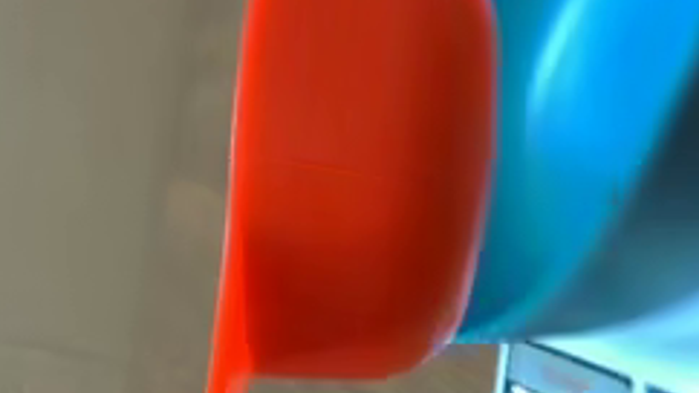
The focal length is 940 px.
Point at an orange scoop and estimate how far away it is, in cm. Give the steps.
Location: (359, 151)
Endpoints: (225, 249), (472, 275)
Size in pixels = √((472 − 225)² + (275 − 249)²) = 248 px
Real size ≈ 2.8 cm
Depth = focal length × real size ÷ size in pixels = 940 × 2.8 ÷ 248 = 10.6 cm
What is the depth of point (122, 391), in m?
1.049
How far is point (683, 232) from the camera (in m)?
0.191
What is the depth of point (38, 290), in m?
1.051
